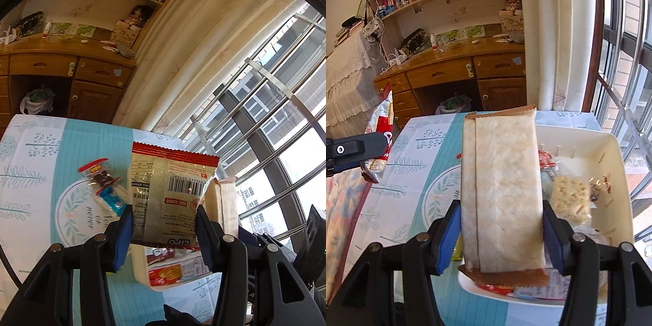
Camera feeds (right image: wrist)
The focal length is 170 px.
- Would the long beige packet at (502, 190) go between two walls 3 inches apart? Reply YES or NO.
- YES
- So how far away from us is the long beige packet at (502, 190) in this picture? Give it in inches. Reply in plain English.
- From the viewpoint of this photo, the long beige packet at (502, 190) is 4.3 inches away.
- Quick check: how far is the white bin at (609, 144) from the long beige packet at (502, 190)? Give it in inches. Reply in plain English.
- The white bin at (609, 144) and the long beige packet at (502, 190) are 12.6 inches apart.
- In this picture, how far from the camera is the white bin at (609, 144)? Give it in inches. Reply in plain English.
- The camera depth at the white bin at (609, 144) is 12.5 inches.
